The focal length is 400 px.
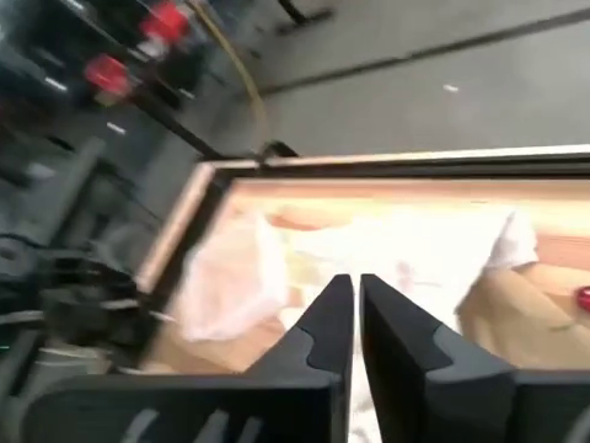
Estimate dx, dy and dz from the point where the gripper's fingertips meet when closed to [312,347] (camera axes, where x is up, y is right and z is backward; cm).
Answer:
(-0.2, -1.5, 4.3)

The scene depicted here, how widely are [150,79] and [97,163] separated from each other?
1.284 meters

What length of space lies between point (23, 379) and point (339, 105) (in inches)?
75.66

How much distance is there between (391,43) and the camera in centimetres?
229.5

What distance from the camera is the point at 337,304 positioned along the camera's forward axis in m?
0.083

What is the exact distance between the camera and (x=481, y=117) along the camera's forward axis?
1.594 metres

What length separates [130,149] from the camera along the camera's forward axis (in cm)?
372.7

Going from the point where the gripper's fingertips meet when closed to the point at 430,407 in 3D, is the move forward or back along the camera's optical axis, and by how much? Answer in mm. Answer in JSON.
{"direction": "back", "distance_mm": 55}

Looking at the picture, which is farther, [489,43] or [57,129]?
[57,129]

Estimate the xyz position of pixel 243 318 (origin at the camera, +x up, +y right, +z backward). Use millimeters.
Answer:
(-135, -70, -561)

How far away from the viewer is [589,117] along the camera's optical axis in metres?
1.301

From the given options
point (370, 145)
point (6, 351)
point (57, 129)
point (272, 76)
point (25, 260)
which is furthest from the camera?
point (57, 129)

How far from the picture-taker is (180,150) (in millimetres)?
3594

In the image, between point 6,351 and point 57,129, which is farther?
point 57,129

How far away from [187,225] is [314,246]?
1.437ft

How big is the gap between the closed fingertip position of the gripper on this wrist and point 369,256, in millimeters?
345

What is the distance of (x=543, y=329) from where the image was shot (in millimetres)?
335

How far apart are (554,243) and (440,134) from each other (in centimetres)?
142.9

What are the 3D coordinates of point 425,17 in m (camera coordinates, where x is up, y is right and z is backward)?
(1.159, 0.746, -2.210)

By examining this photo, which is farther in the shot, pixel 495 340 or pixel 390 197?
pixel 390 197

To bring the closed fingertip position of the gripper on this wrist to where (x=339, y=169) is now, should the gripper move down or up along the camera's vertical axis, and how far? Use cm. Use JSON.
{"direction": "up", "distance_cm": 10.1}

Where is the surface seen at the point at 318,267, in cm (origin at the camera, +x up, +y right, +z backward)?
(-5.8, 3.1, -50.0)

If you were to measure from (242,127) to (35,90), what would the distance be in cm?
175.1

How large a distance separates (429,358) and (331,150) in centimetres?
210.8

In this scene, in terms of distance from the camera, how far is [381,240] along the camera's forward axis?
454 mm

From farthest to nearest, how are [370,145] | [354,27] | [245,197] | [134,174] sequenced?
[134,174] → [354,27] → [370,145] → [245,197]

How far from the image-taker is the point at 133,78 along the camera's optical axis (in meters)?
2.388
